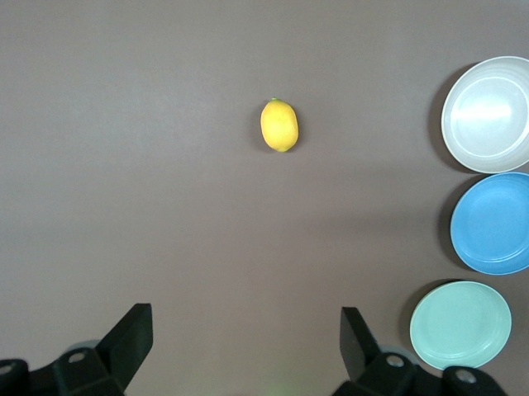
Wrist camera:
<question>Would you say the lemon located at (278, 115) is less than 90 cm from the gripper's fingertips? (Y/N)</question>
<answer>Y.</answer>
